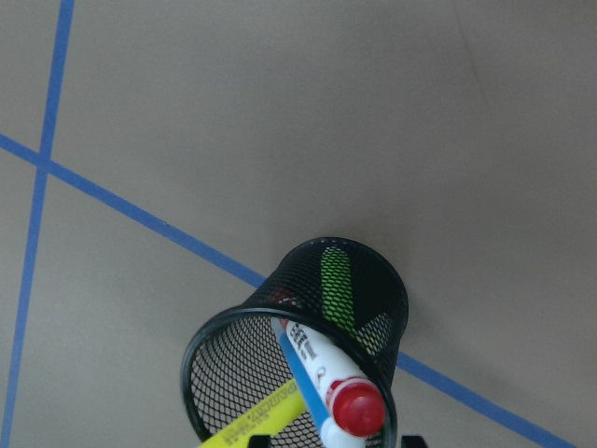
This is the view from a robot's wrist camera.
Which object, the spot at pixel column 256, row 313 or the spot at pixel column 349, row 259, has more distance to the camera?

the spot at pixel column 349, row 259

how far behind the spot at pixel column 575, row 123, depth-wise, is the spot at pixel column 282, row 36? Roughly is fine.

31 mm

